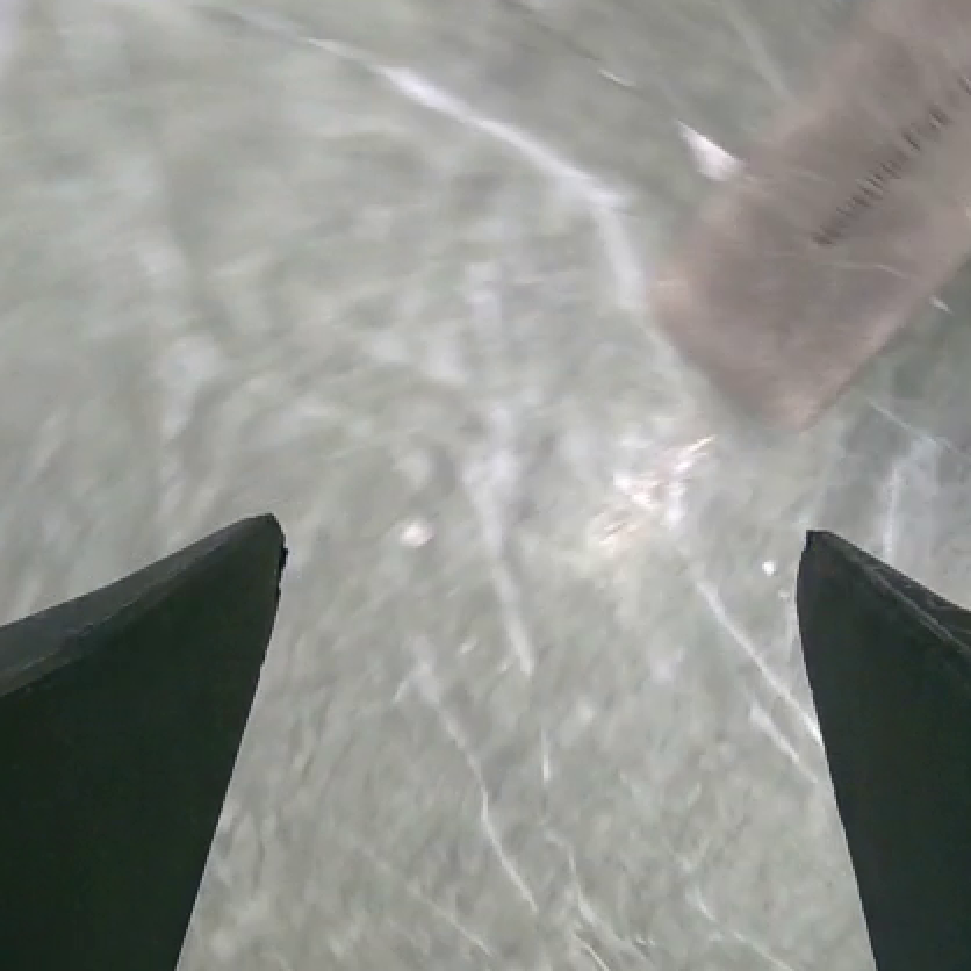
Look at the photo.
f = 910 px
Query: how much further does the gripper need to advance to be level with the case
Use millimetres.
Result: Approximately 132 mm.
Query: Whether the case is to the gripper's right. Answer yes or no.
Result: Yes.
